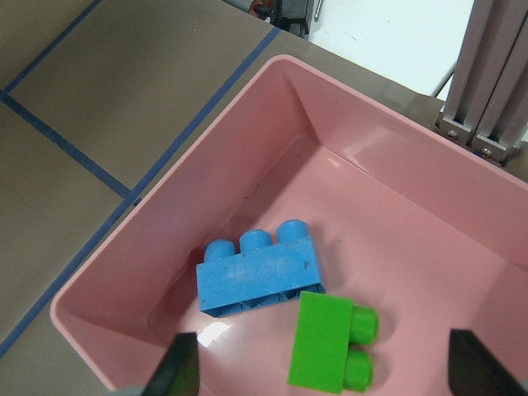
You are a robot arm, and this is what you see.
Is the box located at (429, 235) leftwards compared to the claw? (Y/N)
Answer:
N
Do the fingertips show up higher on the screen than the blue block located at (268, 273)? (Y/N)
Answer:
N
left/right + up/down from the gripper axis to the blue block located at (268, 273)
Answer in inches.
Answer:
left 1.1 in and down 0.9 in
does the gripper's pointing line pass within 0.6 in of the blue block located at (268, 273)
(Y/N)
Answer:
N
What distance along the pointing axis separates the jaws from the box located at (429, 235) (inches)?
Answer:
7.2 in
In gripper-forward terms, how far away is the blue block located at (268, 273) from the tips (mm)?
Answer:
155 mm
